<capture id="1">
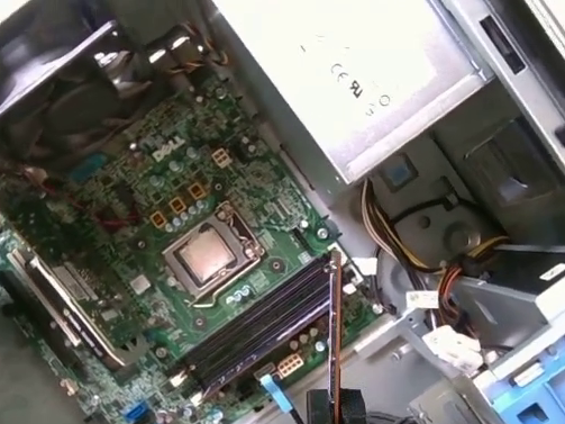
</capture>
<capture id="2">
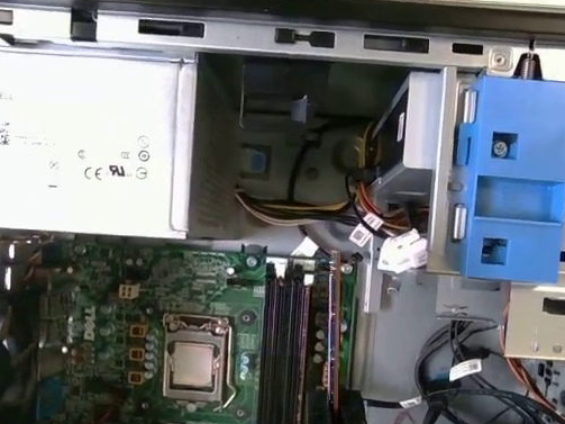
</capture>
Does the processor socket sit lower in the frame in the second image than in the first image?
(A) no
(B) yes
(B) yes
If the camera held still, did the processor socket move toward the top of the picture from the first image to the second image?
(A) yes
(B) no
(B) no
